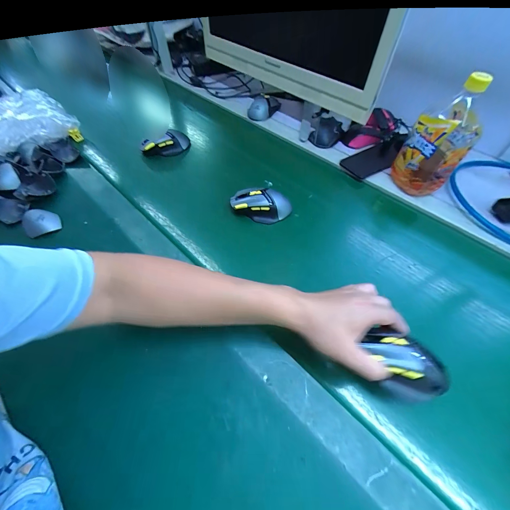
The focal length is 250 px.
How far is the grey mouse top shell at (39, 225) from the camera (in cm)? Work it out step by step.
Opposite edges: (21, 224), (62, 224)
Physical size ≈ 7.7 cm
Size in the image = 62 - 21 = 41 px
Depth = focal length × physical size / size in the image = 250 × 7.7 / 41 = 47.0 cm
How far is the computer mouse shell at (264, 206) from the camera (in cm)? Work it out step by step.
Opposite edges: (230, 206), (291, 206)
Physical size ≈ 12.1 cm
Size in the image = 291 - 230 = 61 px
Depth = focal length × physical size / size in the image = 250 × 12.1 / 61 = 49.6 cm
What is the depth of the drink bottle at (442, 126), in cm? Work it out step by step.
Opposite edges: (490, 74), (401, 190)
Physical size ≈ 26.6 cm
Size in the image = √((490 - 401)² + (190 - 74)²) = 146 px
Depth = focal length × physical size / size in the image = 250 × 26.6 / 146 = 45.5 cm
